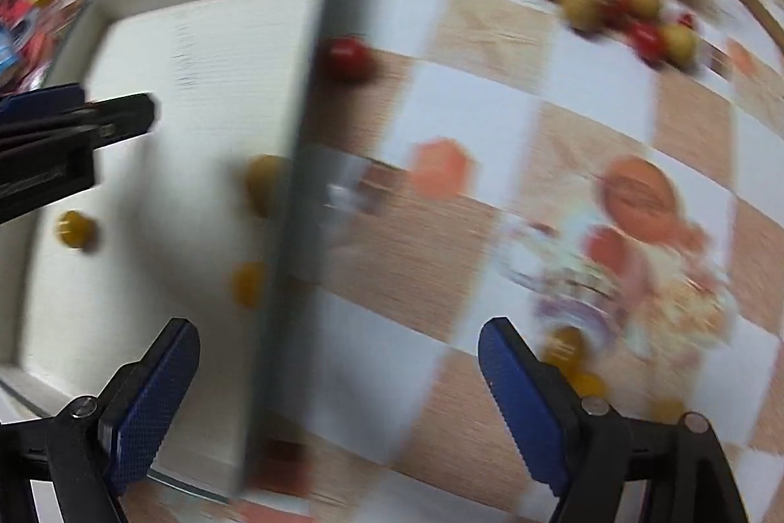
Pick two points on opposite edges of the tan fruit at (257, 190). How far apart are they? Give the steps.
Physical size ≈ 2.7 cm
Opposite edges: (251, 211), (269, 155)
Apparent size = √((269 - 251)² + (211 - 155)²) = 59 px
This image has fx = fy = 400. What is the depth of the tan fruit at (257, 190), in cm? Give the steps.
Depth = focal length × physical size / apparent size = 400 × 2.7 / 59 = 18.3 cm
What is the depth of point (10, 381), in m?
0.168
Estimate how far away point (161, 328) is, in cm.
18.7
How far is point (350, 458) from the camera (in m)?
0.157
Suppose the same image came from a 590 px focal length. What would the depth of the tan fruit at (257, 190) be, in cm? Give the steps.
Depth = focal length × physical size / apparent size = 590 × 2.7 / 59 = 27.0 cm
